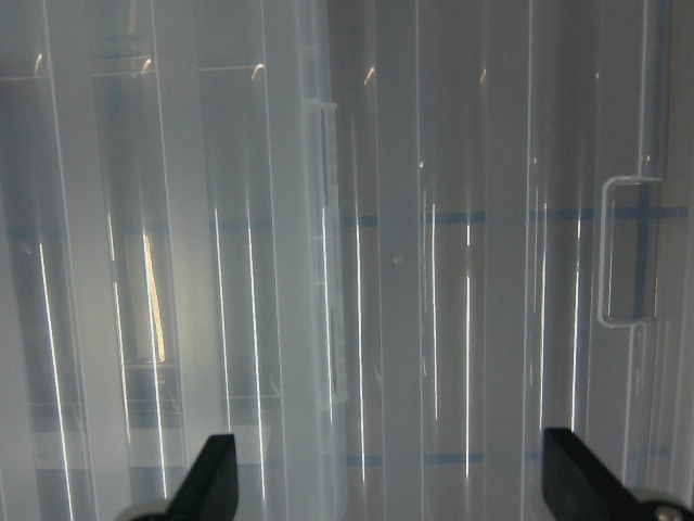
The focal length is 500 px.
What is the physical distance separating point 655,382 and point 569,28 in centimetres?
34.5

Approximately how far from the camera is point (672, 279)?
475 millimetres

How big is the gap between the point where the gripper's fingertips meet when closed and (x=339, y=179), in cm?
33.0

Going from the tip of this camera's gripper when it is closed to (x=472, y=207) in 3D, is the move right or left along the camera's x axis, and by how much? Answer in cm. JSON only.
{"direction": "right", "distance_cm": 9.9}

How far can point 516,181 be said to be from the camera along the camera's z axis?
1.518 feet

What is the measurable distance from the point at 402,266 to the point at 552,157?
0.169 m

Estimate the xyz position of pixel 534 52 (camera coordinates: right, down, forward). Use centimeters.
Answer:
(16.1, -18.3, 44.7)

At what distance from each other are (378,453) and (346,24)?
0.405 meters

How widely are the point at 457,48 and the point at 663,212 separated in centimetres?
24.5

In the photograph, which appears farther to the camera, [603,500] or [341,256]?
[341,256]

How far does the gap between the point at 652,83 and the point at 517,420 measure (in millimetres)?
339

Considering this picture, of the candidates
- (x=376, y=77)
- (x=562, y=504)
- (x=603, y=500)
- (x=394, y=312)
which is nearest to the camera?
(x=603, y=500)

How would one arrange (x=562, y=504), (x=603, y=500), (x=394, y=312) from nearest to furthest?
(x=603, y=500) < (x=562, y=504) < (x=394, y=312)

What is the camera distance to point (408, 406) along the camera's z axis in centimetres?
49.2

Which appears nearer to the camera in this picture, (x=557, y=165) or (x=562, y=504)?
(x=562, y=504)

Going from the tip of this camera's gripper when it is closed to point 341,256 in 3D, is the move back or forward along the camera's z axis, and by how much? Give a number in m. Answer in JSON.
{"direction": "forward", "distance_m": 0.311}

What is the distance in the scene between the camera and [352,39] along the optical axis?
444 millimetres

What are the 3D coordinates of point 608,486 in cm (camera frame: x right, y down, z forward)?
(5.7, 5.2, 11.2)

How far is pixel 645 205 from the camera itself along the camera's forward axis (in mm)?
465

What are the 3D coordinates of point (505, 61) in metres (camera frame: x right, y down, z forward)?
(0.136, -0.175, 0.448)

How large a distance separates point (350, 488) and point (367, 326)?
16.9 centimetres

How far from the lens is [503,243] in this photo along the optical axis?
47.1 cm

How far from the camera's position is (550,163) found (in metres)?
0.461

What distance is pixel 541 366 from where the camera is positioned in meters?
0.487

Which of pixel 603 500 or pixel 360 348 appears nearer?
pixel 603 500

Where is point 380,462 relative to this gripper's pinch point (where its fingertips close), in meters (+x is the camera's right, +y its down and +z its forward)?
(0.016, 0.145, 0.339)

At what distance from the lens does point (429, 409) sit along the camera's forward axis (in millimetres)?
492
